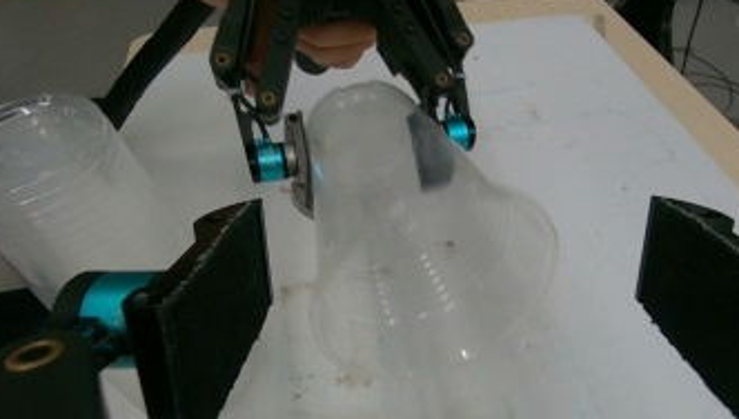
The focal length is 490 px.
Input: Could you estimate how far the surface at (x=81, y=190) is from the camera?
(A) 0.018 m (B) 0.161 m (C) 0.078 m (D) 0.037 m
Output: (B) 0.161 m
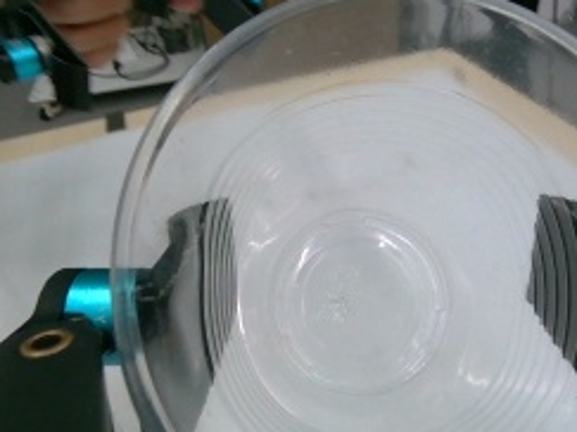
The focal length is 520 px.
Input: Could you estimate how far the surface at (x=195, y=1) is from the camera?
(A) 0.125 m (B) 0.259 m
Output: (B) 0.259 m
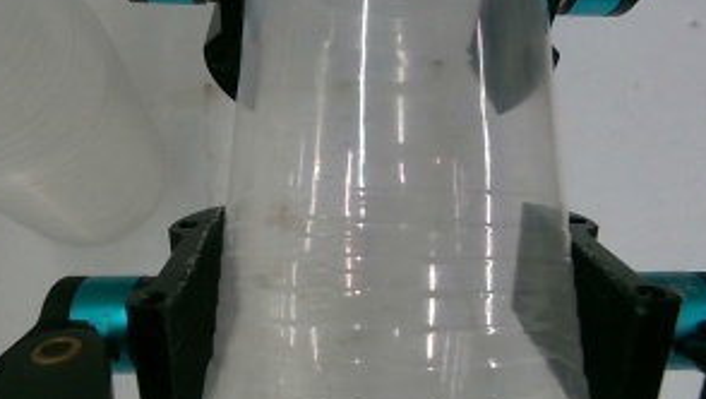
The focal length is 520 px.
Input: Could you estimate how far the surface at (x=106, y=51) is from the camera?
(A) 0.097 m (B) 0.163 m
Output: (B) 0.163 m
